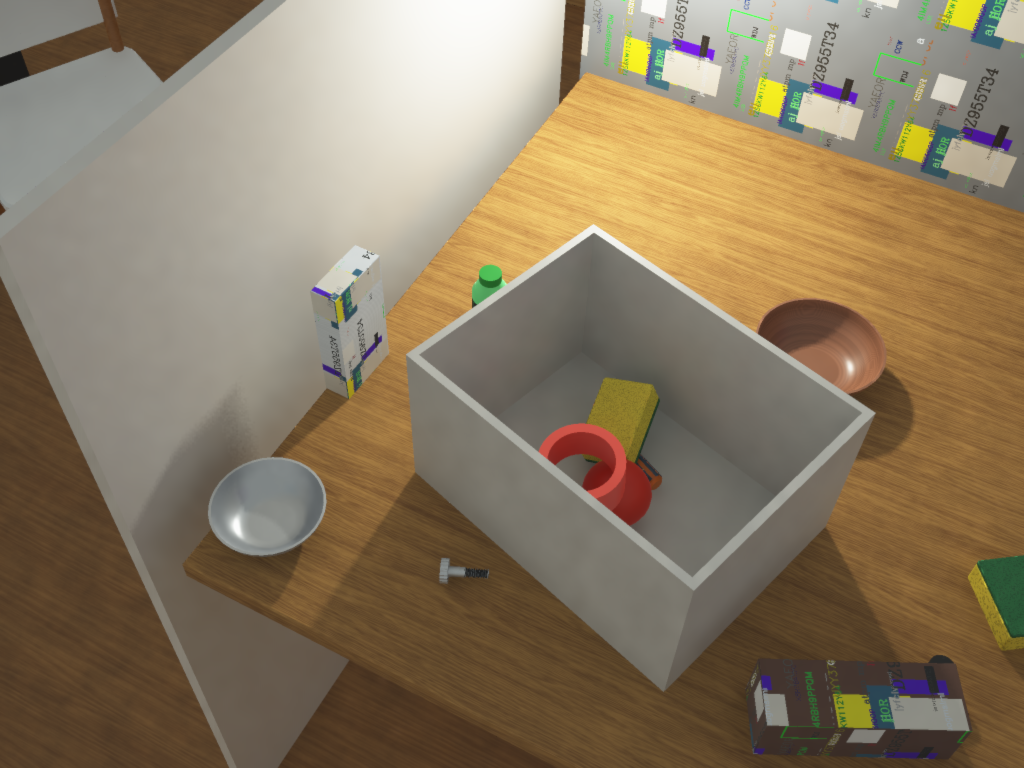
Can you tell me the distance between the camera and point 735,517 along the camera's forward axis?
134.0 cm

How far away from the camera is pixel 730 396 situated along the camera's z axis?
1.32 m

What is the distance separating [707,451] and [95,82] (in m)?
1.78

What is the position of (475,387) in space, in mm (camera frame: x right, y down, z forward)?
(-44, 4, 1342)

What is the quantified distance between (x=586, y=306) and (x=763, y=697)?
0.54 metres

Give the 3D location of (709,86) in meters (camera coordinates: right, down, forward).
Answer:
(0.321, -0.483, 1.816)

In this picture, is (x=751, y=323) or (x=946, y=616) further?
(x=751, y=323)

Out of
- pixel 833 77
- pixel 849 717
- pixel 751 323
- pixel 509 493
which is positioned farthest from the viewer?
pixel 833 77

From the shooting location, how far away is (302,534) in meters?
1.30

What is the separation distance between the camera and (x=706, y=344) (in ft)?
4.25

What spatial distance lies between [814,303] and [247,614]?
0.92 meters

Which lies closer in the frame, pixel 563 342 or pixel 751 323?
pixel 563 342

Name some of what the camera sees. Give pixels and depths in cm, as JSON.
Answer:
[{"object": "box", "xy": [351, 320], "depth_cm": 136.2}]

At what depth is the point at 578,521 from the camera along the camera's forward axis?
1.12 metres

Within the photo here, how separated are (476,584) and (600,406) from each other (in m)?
0.27

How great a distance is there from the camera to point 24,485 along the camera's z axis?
7.751ft

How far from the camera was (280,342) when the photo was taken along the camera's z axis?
4.645ft

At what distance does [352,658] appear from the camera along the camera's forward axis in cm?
123.8
